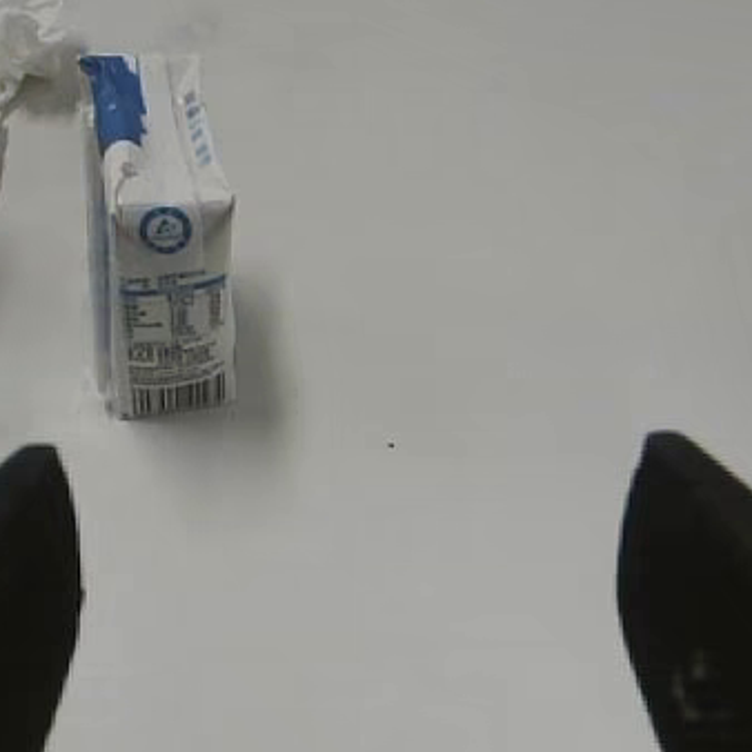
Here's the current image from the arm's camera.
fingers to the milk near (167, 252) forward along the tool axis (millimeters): 177
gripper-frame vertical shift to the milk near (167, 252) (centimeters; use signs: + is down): 3.7
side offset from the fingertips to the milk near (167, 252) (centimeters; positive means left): 4.9
